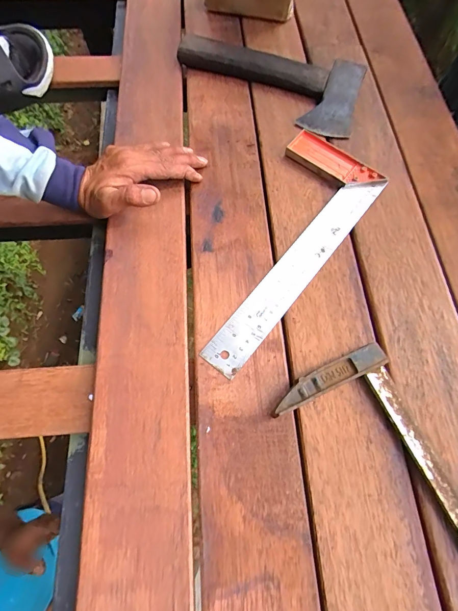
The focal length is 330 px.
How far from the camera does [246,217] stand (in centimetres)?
38.2

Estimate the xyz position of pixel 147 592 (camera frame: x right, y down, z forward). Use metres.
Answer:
(-0.062, 0.217, 0.248)

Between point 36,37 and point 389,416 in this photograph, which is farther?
point 36,37

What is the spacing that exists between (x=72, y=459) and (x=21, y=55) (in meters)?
0.55

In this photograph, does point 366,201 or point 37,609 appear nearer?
point 366,201

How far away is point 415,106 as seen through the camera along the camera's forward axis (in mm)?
456

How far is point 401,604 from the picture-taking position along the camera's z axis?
24.8 cm

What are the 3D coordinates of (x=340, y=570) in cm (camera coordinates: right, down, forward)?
(8.7, 20.7, 25.6)

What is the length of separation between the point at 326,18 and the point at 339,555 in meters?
0.72

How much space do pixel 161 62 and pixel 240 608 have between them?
64.3cm

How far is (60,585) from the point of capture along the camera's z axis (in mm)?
280

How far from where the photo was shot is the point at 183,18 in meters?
0.56

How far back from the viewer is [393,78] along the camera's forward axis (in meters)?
0.48

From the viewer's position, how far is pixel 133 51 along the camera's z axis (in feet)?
1.58

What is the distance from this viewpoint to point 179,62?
19.19 inches

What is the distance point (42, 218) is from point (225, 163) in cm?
23.8

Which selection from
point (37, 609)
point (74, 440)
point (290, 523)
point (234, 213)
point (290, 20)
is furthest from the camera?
point (37, 609)

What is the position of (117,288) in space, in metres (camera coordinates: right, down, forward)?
(-0.117, -0.017, 0.343)

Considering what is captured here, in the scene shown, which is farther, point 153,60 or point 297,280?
point 153,60

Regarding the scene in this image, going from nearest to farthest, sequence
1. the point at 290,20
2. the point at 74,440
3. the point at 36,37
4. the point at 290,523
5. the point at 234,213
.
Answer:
the point at 290,523, the point at 74,440, the point at 234,213, the point at 36,37, the point at 290,20

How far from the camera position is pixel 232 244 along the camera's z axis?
36.9 centimetres

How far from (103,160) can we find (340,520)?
430mm

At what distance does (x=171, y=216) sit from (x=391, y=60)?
43.1 cm
